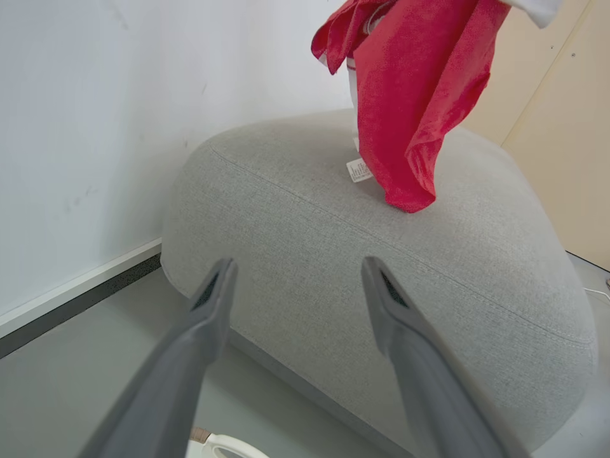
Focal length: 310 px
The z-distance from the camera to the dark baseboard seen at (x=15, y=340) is 40 centimeters.
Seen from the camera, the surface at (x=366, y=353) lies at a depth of 34 centimeters.
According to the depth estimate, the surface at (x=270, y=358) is 43 centimeters from the camera.
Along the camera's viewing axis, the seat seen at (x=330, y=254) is 34 centimeters out.
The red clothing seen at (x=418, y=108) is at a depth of 30 centimeters.
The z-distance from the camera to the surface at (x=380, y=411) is 36 centimeters.
